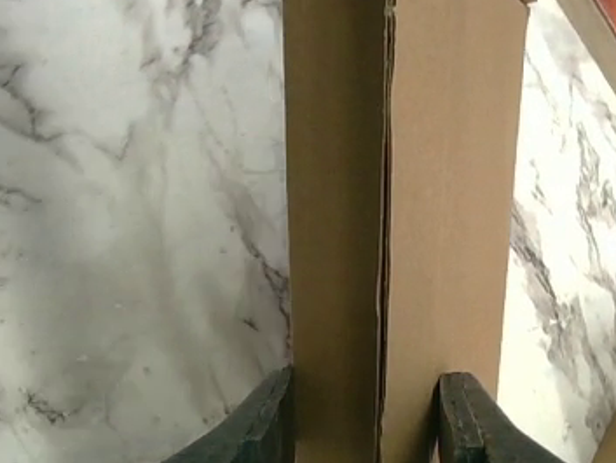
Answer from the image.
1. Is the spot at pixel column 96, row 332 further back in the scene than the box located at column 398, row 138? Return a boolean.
True
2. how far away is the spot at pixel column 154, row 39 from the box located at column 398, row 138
0.218 m.
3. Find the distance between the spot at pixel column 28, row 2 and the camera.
0.287 m.
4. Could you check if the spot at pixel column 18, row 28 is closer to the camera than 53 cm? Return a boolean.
True
